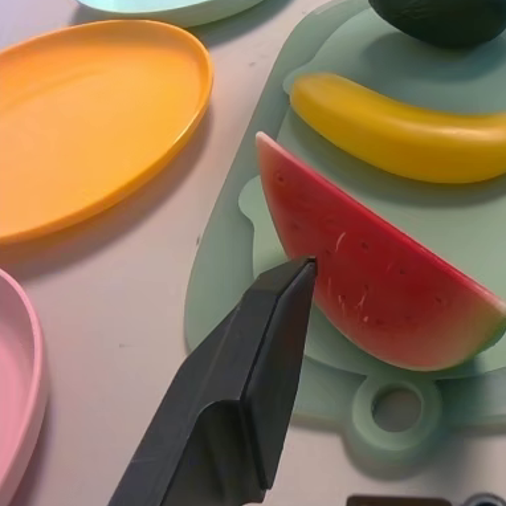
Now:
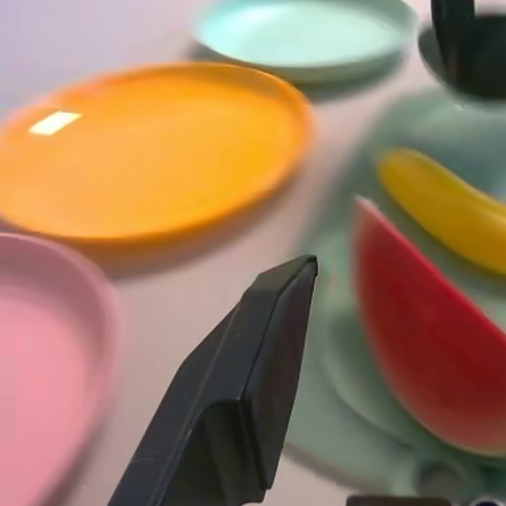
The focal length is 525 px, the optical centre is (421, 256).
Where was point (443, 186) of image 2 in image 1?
[355, 103]
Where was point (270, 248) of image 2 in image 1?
[193, 209]
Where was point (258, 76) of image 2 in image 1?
[149, 26]
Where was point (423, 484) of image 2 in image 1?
[380, 410]
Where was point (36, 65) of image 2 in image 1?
out of view
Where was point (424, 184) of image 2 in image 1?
[336, 106]
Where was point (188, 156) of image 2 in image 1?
[91, 131]
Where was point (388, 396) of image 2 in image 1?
[334, 332]
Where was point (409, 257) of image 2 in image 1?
[312, 186]
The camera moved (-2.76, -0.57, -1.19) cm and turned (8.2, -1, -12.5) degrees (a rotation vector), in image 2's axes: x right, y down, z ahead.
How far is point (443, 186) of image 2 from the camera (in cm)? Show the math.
Match in image 1: (355, 103)
Lens distortion: small
Corrected for the turn = (355, 103) rotated by (-8.2, 1, 12.5) degrees = (392, 172)
Disparity in x = 392 − 443 = -51 px
Pixels from centre = 392 − 421 = -29 px
Depth = (focal length × move right − pixels from centre × move ahead) ÷ disparity = (525 × (-2.76) − (-29) × (-1.19)) ÷ (-51) = (-1449 − 34.51) ÷ (-51) = -1483.51 ÷ (-51) = 29.1 cm
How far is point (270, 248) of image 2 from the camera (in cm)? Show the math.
Match in image 1: (193, 209)
Lens distortion: small
Corrected for the turn = (193, 209) rotated by (-8.2, 1, 12.5) degrees = (213, 237)
Disparity in x = 213 − 270 = -57 px
Pixels from centre = 213 − 421 = -208 px
Depth = (focal length × move right − pixels from centre × move ahead) ÷ disparity = (525 × (-2.76) − (-208) × (-1.19)) ÷ (-57) = (-1449 − 247.52) ÷ (-57) = -1696.52 ÷ (-57) = 29.8 cm
